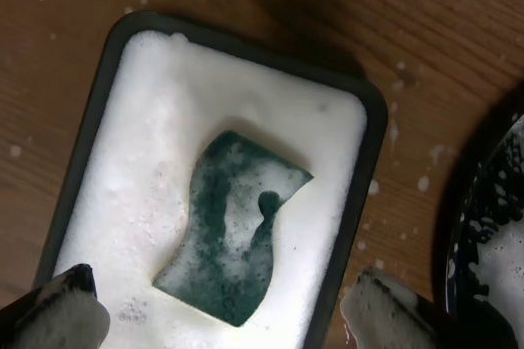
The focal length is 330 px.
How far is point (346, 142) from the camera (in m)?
0.23
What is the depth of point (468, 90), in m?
0.26
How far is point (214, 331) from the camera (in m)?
0.22
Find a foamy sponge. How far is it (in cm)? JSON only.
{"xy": [229, 228], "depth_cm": 21.3}
